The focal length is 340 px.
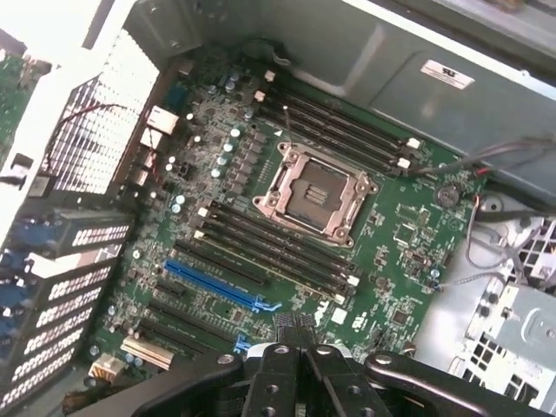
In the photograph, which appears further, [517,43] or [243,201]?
[243,201]

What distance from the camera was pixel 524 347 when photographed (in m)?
0.25

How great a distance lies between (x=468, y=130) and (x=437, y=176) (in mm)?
60

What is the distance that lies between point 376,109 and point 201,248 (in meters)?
0.21

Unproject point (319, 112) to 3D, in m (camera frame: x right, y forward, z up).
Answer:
(0.039, 0.317, 0.093)

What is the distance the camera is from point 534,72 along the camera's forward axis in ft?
0.58

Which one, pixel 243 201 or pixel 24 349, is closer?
pixel 24 349

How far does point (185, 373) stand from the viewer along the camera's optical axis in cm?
9.0

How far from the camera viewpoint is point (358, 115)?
1.060ft

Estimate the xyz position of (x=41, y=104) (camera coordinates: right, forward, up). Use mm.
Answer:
(-119, 170, 55)

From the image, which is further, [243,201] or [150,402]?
[243,201]

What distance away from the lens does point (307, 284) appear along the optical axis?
0.32 metres

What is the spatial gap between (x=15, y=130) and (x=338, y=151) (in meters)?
0.28

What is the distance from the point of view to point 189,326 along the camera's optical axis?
315 mm

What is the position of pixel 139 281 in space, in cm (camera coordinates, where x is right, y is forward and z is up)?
(-13.0, 32.2, -6.4)

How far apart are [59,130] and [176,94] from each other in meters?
0.14

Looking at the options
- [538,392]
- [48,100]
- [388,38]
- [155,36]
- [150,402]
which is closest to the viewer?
[150,402]

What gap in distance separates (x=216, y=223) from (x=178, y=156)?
0.237ft

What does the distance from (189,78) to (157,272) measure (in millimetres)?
181

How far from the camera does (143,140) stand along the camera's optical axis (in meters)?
0.29

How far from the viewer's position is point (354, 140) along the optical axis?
1.054ft

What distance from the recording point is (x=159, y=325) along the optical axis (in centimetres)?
31.6

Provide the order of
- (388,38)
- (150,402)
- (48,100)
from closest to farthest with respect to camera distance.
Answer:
1. (150,402)
2. (48,100)
3. (388,38)
